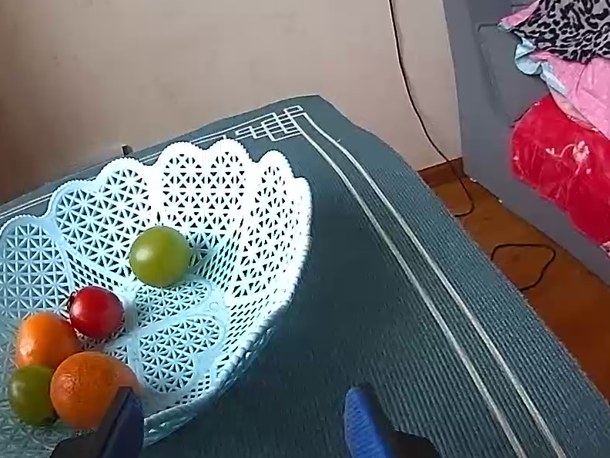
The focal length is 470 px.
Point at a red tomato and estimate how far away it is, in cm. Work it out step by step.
Position in the image: (96, 311)
Opposite edges: (76, 290), (115, 335)
Apparent size = √((115 - 76)² + (335 - 290)²) = 60 px
Actual size ≈ 3.1 cm
Distance from the camera = focal length · actual size / apparent size = 470 · 3.1 / 60 = 24.3 cm
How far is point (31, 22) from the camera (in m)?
1.122
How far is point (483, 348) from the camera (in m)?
0.185
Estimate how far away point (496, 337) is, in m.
0.188
